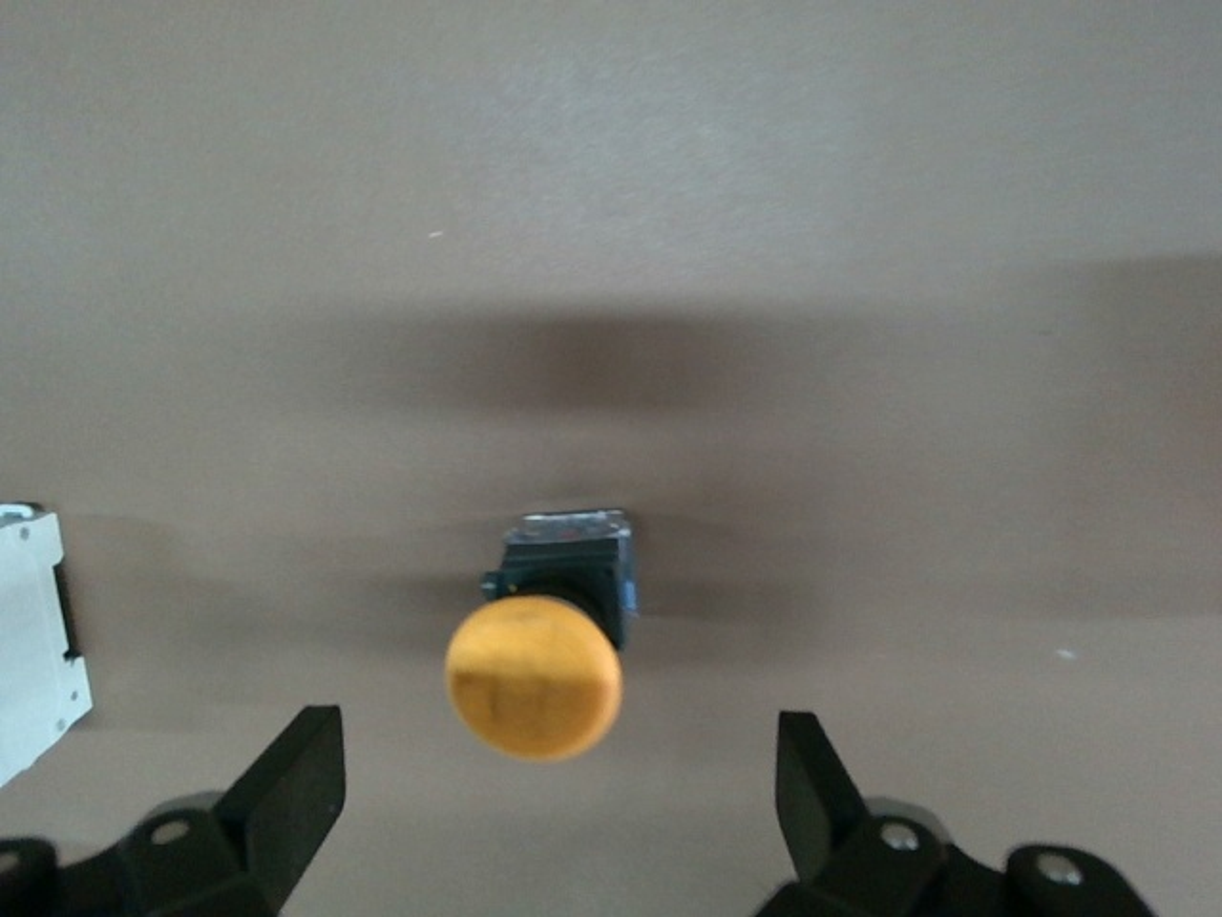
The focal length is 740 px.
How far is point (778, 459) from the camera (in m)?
0.23
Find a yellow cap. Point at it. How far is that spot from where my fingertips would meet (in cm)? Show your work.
Where the fingertips would meet: pixel (567, 730), depth ≈ 16.4 cm
Yellow cap: pixel (531, 667), depth ≈ 15.8 cm
Ahead = object depth - fingertip depth = 15.8 - 16.4 = -0.6 cm
Right of the fingertips ≈ -0.7 cm
Down from the fingertips ≈ -1.6 cm
Total distance = √(ahead² + right² + down²) = √((-0.6)² + (-0.7)² + (-1.6)²) = 1.8 cm
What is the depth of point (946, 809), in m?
0.26
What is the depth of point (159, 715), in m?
0.25
